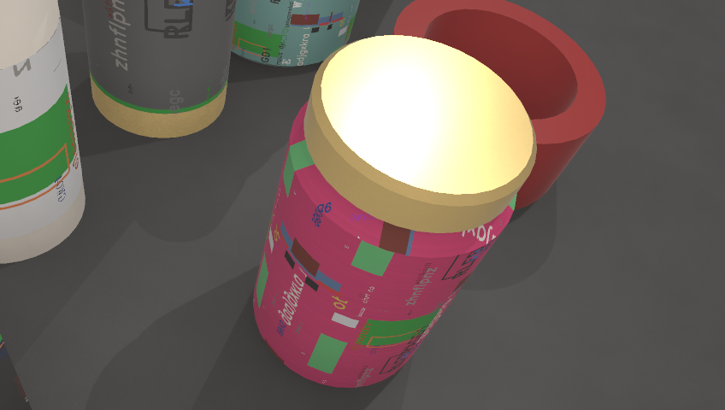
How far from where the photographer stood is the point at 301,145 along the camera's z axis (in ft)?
0.55

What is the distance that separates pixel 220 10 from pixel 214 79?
0.114 ft

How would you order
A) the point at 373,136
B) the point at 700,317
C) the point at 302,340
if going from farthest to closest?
the point at 700,317
the point at 302,340
the point at 373,136

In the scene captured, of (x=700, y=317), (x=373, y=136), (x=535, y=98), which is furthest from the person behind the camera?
(x=535, y=98)

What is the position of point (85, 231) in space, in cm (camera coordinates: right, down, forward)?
(-10.5, 1.0, 24.2)

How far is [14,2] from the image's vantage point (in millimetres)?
159

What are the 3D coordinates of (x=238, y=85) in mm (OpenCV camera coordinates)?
(-61, -58, 311)

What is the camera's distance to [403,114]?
159 mm

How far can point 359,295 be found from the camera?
175 mm

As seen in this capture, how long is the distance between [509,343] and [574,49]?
0.15m

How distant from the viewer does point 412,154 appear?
0.15 metres

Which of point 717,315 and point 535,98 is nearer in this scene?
point 717,315

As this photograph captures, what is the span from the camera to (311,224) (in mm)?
166

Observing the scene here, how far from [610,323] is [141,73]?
223 millimetres

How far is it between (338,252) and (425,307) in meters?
0.04

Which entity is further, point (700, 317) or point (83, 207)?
point (700, 317)

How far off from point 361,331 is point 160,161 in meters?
0.13

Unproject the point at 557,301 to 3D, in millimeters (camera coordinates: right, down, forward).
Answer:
(85, 42, 278)

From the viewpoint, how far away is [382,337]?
194 mm

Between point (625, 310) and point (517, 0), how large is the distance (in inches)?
9.20

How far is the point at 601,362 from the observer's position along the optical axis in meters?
0.26

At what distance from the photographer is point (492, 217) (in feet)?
0.53

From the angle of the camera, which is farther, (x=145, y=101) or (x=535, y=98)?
(x=535, y=98)
